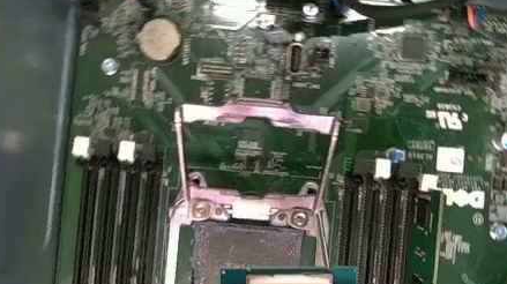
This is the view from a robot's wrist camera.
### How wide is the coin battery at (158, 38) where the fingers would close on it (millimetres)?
22 millimetres.

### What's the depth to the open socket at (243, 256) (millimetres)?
217 millimetres.

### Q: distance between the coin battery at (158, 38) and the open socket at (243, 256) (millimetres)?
111 millimetres.

